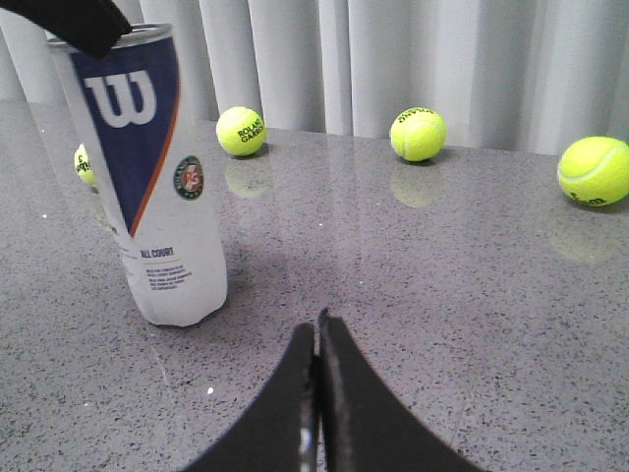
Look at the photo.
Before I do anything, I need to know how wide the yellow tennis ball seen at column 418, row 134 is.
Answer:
about 68 millimeters
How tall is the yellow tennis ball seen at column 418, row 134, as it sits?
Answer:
about 61 millimeters
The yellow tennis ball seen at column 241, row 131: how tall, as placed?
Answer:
about 61 millimeters
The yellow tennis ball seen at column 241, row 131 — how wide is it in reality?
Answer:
about 66 millimeters
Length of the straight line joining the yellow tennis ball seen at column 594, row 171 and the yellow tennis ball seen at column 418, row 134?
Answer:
about 196 millimeters
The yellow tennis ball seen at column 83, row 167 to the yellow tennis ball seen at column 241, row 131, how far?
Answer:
about 200 millimeters
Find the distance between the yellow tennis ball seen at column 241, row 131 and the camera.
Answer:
about 651 millimeters
